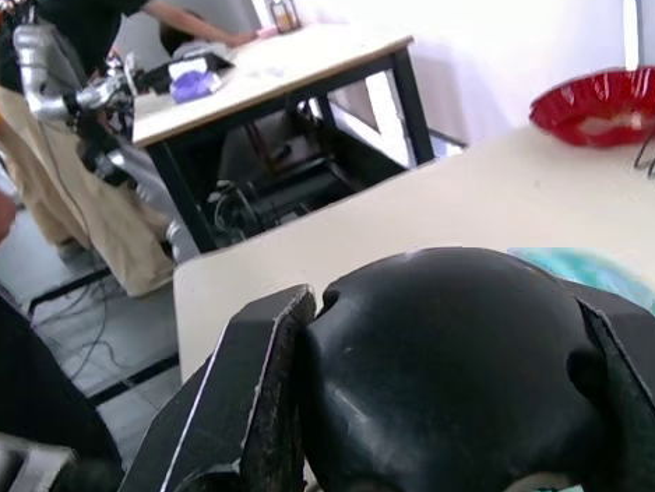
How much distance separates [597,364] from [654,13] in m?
1.013

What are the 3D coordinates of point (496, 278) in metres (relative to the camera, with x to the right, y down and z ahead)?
(0.024, 0.005, 0.077)

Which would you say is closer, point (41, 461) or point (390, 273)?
point (390, 273)

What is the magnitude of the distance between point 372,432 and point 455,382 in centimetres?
1.2

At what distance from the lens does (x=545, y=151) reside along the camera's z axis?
30.07 inches

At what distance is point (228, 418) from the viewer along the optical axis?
63 mm

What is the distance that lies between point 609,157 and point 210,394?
0.744m

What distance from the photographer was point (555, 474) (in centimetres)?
6.1

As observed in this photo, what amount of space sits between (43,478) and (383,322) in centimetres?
34.2

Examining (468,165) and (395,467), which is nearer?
(395,467)

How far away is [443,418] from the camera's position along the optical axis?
2.47 inches

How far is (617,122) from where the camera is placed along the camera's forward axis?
76.5cm

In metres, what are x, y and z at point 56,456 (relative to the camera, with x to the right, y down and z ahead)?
(-0.171, 0.133, 0.350)

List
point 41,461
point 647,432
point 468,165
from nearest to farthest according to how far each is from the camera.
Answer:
point 647,432 < point 41,461 < point 468,165

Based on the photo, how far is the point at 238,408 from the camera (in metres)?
0.064

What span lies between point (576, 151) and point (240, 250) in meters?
0.500

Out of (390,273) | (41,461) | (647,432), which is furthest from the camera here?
(41,461)

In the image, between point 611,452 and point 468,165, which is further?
point 468,165

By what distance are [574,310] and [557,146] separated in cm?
76.8

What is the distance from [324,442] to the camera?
6.9 cm

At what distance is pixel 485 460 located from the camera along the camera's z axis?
0.197 ft

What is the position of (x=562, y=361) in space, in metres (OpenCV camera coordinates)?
(0.030, 0.015, 0.067)

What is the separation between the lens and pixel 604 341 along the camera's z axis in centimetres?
7.2
